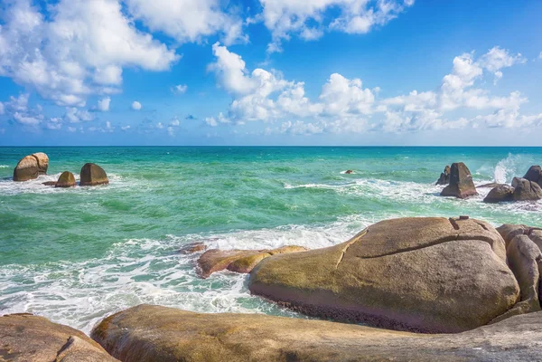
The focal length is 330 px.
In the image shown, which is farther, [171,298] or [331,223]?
[331,223]

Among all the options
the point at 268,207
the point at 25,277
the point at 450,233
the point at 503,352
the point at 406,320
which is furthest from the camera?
the point at 268,207

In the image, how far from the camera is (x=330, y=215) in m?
18.1

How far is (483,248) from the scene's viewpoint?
7.23 meters

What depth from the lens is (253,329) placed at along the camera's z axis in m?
4.96

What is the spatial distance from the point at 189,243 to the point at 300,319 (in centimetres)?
822

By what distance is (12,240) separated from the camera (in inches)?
535

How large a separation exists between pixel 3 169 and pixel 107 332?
161 ft

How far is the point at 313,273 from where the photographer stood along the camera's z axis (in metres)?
7.65

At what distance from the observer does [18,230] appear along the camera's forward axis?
15.0 metres

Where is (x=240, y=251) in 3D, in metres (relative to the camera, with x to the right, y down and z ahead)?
(-1.04, 2.40, 11.22)

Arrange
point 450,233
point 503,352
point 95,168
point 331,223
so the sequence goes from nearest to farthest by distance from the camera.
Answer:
point 503,352, point 450,233, point 331,223, point 95,168

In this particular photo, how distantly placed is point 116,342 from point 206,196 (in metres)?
18.1

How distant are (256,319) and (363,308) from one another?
2.55 m

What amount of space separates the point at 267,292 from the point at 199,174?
33951 millimetres

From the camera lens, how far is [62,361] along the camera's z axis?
415 centimetres

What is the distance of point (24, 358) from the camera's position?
13.9 feet

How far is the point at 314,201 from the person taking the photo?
22.4 m

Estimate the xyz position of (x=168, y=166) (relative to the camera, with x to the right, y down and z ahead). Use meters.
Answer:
(-16.12, -2.20, 51.38)

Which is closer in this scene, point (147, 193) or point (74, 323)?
point (74, 323)

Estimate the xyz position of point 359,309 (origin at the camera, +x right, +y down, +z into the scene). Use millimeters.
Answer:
(1859, 2671, 6828)

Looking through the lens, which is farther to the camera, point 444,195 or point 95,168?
point 95,168

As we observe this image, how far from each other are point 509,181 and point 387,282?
34.7 meters
